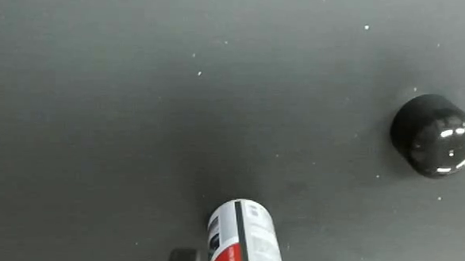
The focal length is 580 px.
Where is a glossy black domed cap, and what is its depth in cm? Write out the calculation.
Pixel: (434, 132)
Opposite edges: (408, 162), (461, 110)
Size in the image = √((461 − 408)² + (162 − 110)²) = 74 px
True size ≈ 5.0 cm
Depth = focal length × true size / size in the image = 580 × 5.0 / 74 = 39.2 cm
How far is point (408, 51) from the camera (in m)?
0.419
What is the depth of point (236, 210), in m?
0.442
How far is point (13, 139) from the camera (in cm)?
42.6
